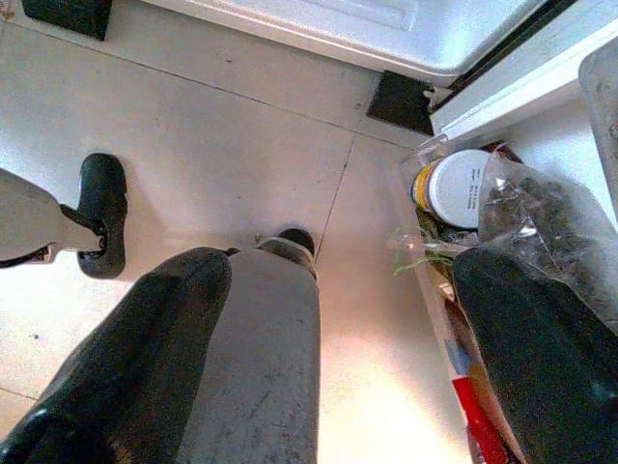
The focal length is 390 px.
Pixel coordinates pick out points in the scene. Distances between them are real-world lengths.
The Euclidean distance from pixel [597, 414] to pixel [33, 62] measures 76 cm.
The estimated distance from pixel [372, 73] to pixel [99, 329] is 58 cm.
The camera's distance to pixel [372, 73] is greater than its distance to pixel [597, 414] by 51 cm.
Looking at pixel [99, 329] and pixel [205, 101], the camera sits closer to pixel [99, 329].
